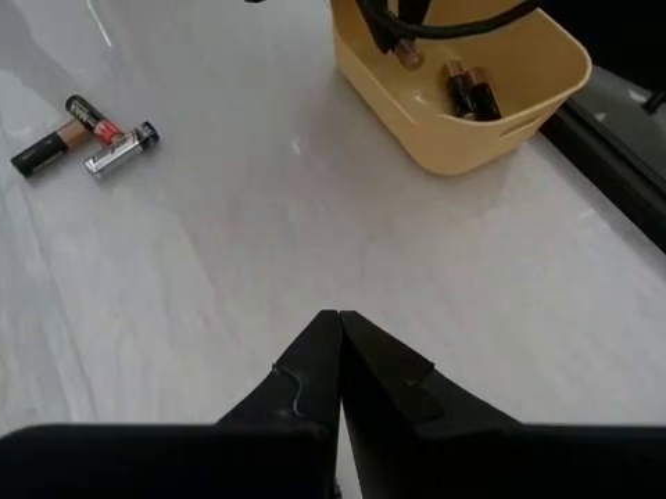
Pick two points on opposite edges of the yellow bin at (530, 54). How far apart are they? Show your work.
Physical span ≈ 12.9 cm
Opposite edges: (352, 85), (569, 96)
Span in pixels = √((569 - 352)² + (96 - 85)²) = 217 px
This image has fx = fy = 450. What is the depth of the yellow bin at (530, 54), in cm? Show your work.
Distance = focal length × physical span / span in pixels = 450 × 12.9 / 217 = 26.8 cm
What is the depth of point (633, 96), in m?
1.52
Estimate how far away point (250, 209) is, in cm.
27.4
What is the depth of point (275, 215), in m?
0.27
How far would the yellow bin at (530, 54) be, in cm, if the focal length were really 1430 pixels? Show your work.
Distance = focal length × physical span / span in pixels = 1430 × 12.9 / 217 = 85.0 cm
